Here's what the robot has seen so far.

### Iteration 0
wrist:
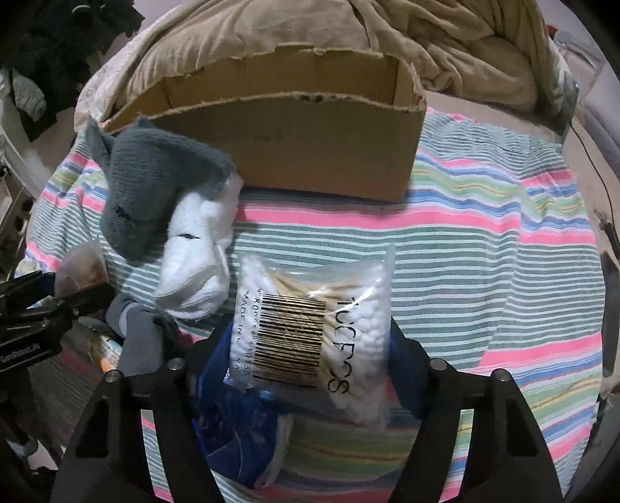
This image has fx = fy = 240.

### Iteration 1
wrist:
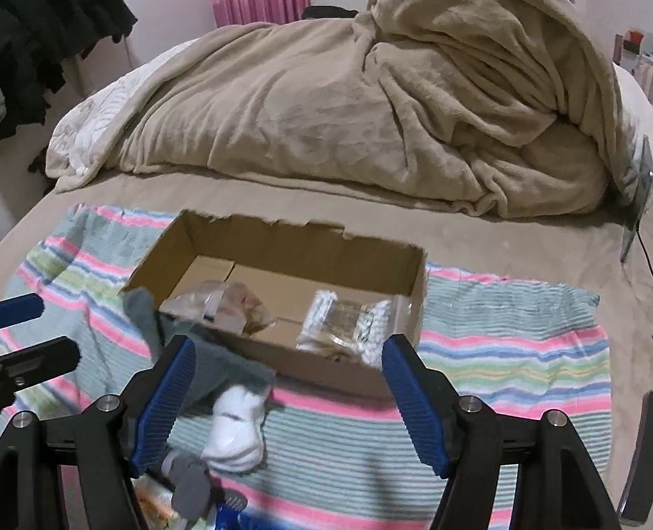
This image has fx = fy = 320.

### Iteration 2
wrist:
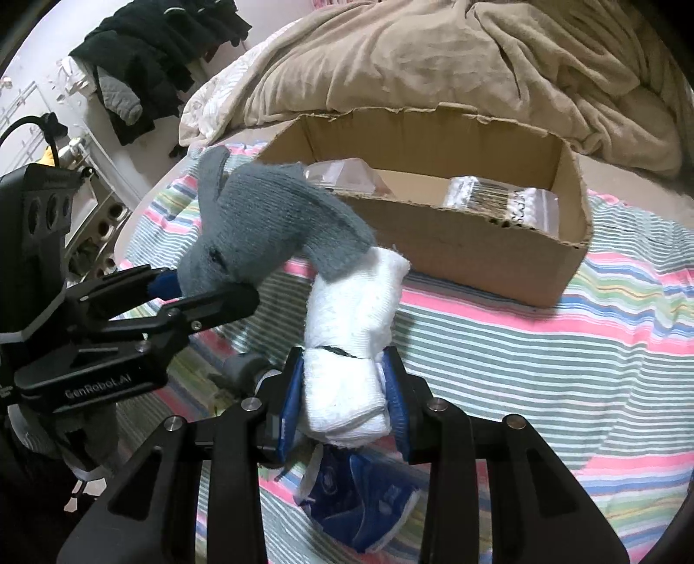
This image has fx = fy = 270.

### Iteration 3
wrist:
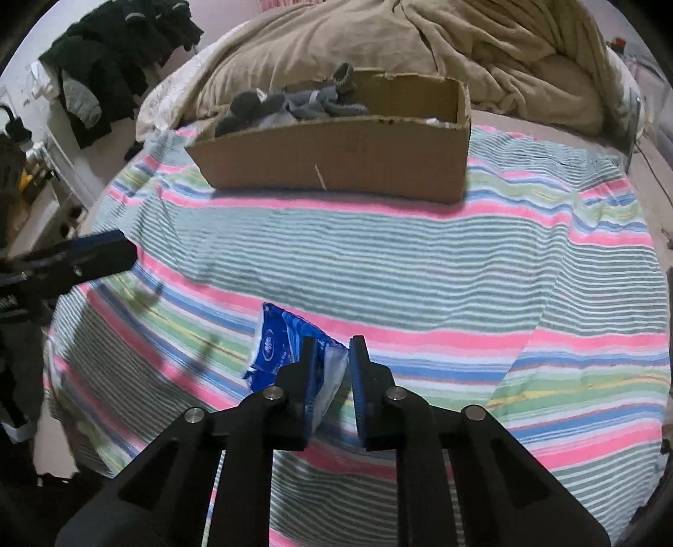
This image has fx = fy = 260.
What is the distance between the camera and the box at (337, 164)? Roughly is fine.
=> Roughly 7 inches.
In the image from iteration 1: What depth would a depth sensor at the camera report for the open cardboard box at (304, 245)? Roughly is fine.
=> Roughly 12 inches.
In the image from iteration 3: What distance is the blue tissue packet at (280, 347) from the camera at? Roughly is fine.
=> Roughly 5 inches.
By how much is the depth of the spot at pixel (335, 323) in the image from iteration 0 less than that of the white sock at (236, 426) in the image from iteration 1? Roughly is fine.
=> 5 inches.
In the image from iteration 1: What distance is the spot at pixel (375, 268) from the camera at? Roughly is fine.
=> Roughly 12 inches.
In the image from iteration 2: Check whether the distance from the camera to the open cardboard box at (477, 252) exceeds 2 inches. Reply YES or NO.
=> YES.
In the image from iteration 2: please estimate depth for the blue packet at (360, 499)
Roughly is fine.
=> Roughly 5 inches.
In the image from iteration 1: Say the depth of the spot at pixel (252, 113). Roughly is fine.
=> Roughly 18 inches.
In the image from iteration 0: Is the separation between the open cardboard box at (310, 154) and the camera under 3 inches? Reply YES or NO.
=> NO.
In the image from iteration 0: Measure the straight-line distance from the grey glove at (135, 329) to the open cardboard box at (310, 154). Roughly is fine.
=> Roughly 5 inches.
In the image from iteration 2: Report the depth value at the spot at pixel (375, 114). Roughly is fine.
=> Roughly 8 inches.
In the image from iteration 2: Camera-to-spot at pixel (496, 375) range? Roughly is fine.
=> Roughly 5 inches.
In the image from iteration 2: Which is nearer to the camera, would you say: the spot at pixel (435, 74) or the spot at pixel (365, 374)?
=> The spot at pixel (365, 374).
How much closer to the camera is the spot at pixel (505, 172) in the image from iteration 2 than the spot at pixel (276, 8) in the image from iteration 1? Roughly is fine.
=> 75 inches.
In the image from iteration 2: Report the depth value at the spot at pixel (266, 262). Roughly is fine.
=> Roughly 5 inches.
